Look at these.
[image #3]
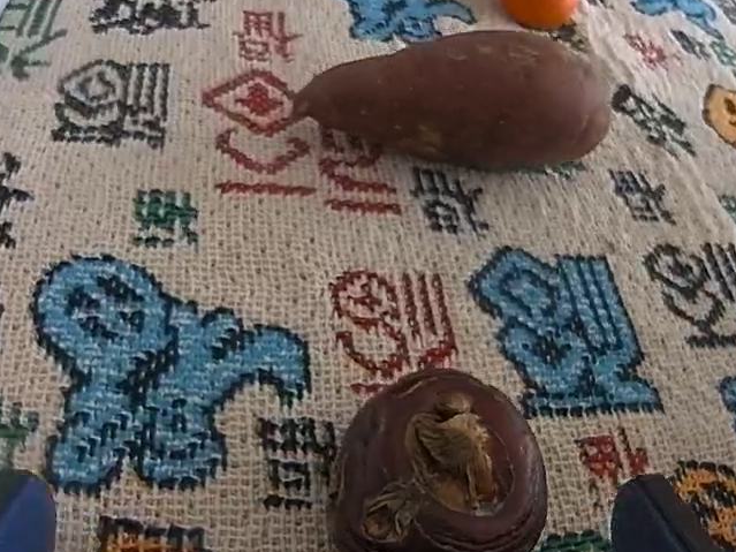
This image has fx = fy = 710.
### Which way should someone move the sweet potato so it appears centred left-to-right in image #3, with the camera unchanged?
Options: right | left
left

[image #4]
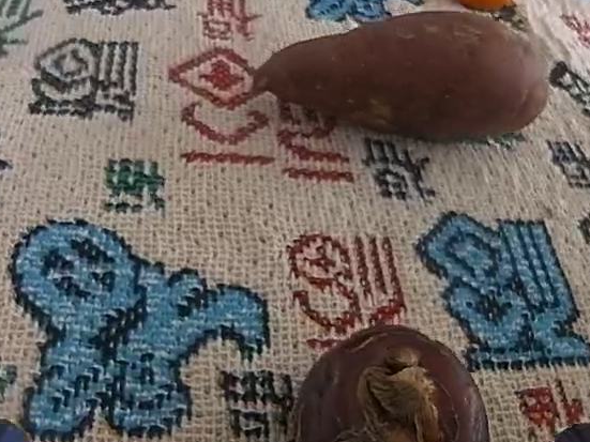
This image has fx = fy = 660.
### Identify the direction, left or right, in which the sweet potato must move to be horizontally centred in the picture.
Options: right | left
left

